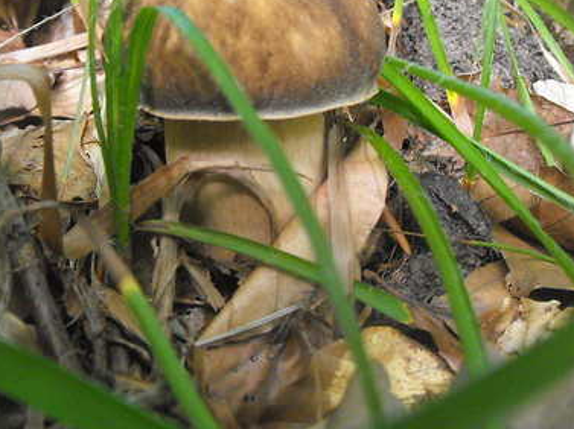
the mushroom stem width estimate (mm) = 45
larger camera distance the mushroom stem or the mushroom = mushroom stem
